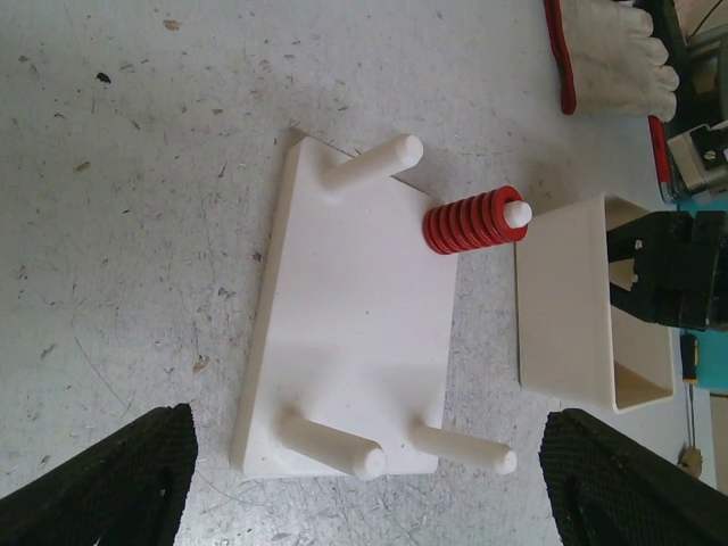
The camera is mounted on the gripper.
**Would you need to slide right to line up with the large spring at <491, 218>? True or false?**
True.

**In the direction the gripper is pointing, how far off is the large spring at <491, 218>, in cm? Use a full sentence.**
Projected onto the approach axis, the distance from the fingertips to the large spring at <491, 218> comes to 14.7 centimetres.

